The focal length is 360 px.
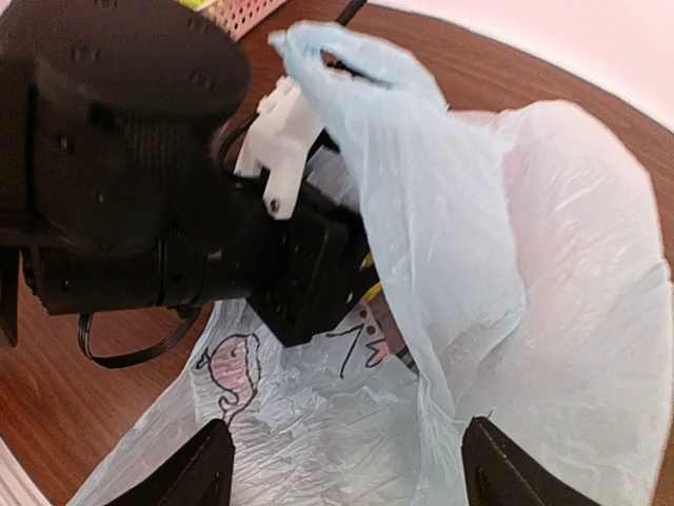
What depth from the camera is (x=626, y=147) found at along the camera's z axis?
0.304 meters

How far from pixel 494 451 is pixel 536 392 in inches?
7.77

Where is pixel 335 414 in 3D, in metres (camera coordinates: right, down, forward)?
(-0.005, 0.113, 0.228)

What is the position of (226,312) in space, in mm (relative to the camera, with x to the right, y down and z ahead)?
(-86, 46, 256)

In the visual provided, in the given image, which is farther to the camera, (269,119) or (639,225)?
(639,225)

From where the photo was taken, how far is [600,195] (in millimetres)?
276

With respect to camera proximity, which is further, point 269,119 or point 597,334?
point 597,334

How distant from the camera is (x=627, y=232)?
0.259 meters

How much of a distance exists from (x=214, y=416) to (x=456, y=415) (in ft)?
0.570

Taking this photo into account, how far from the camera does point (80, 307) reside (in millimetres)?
110

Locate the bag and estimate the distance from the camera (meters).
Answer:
(548,265), 0.259 meters

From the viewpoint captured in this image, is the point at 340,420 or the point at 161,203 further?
the point at 340,420

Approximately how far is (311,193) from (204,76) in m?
0.102

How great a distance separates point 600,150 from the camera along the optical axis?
0.293 m

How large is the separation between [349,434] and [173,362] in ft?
0.478

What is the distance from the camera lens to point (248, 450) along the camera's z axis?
22.0cm

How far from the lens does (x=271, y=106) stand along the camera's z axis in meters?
0.160

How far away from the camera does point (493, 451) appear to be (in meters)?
0.069
